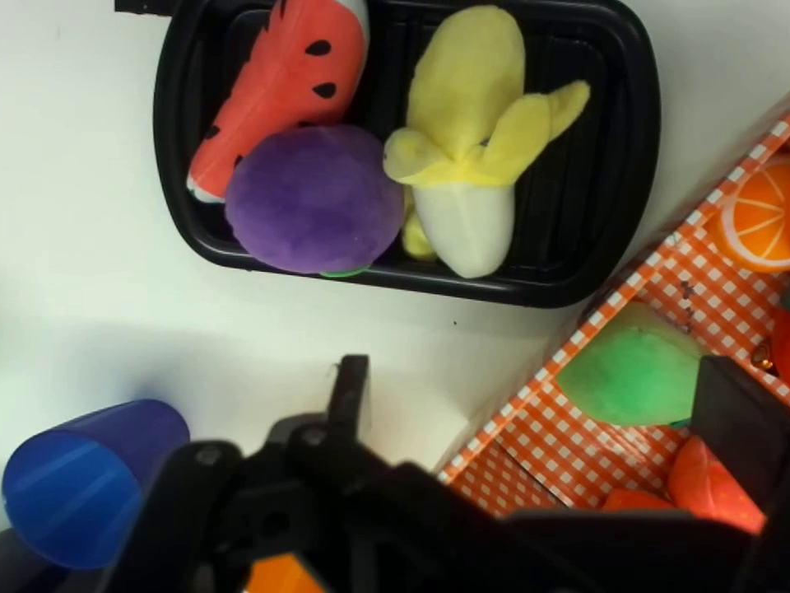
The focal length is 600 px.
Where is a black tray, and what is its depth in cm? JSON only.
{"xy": [643, 156], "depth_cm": 29.5}
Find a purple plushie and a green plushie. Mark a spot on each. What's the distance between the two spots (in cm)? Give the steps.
Purple plushie: pixel (316, 198), depth ≈ 26.9 cm
Green plushie: pixel (628, 366), depth ≈ 28.7 cm
Offset across the image ≈ 16.4 cm
Depth offset = 28.7 - 26.9 = 1.8 cm
Total distance = √(offset across the image² + depth offset²) = √(16.4² + 1.8²) = 16.5 cm
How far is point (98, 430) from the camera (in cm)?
31.6
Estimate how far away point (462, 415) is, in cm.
36.5
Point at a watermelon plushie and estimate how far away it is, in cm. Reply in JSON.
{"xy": [307, 62], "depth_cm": 27.6}
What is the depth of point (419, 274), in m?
0.324
